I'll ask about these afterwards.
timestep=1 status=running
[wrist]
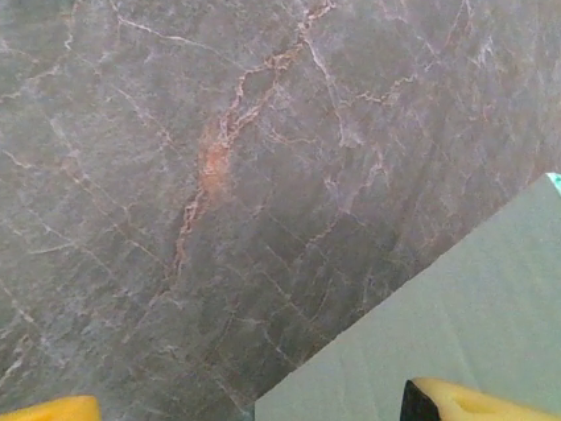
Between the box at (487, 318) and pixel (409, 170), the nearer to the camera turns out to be the box at (487, 318).
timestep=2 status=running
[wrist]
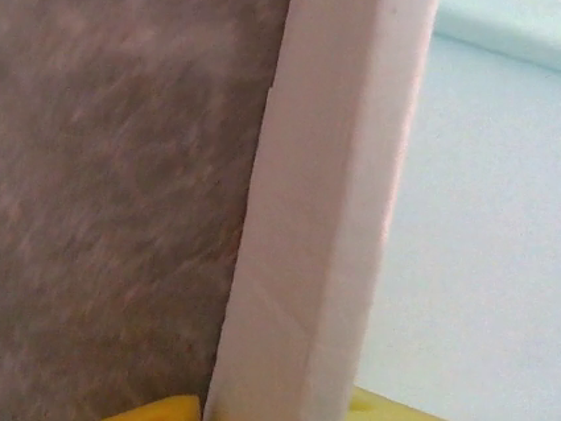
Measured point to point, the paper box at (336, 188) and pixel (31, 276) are 5.9 centimetres apart.
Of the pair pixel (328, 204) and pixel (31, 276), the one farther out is pixel (31, 276).
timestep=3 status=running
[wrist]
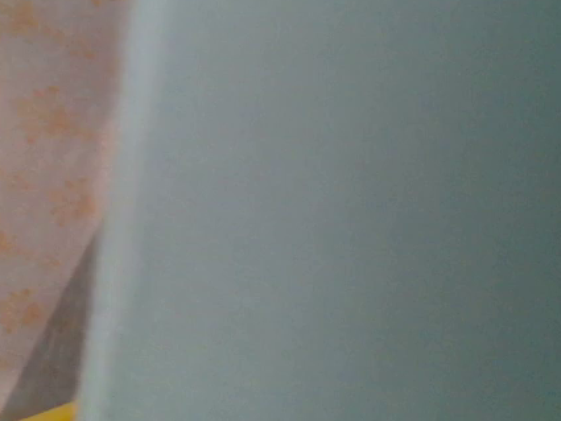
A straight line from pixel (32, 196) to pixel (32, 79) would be 11.6 centimetres long.
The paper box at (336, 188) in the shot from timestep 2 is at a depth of 6.0 centimetres.
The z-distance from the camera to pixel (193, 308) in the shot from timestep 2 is 9.7 centimetres.
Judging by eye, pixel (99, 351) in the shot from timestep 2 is 9.3 centimetres from the camera.
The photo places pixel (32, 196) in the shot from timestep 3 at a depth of 50.3 centimetres.
